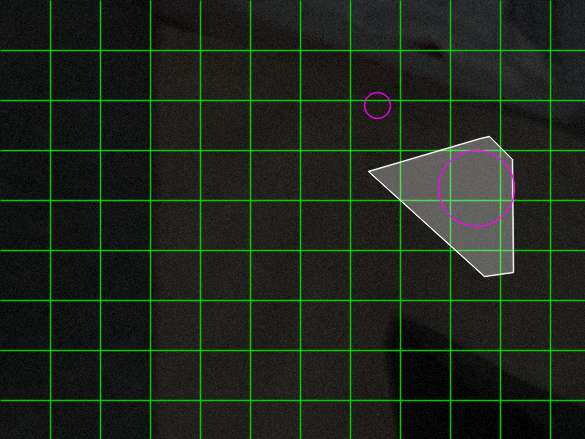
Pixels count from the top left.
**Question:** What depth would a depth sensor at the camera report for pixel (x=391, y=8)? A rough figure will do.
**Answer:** 440mm

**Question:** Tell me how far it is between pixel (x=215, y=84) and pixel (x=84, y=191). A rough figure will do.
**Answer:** 117mm

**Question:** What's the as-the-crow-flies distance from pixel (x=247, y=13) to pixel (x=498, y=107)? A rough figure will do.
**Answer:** 364mm

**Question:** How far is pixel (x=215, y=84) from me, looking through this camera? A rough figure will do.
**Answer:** 466mm

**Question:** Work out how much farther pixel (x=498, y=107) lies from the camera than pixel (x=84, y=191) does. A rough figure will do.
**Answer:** 279mm

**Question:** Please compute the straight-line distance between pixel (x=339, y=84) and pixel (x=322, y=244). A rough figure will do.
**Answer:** 116mm

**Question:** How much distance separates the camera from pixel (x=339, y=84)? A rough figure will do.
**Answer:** 538mm

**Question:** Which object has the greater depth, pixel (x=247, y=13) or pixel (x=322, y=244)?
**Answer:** Pixel (x=322, y=244)

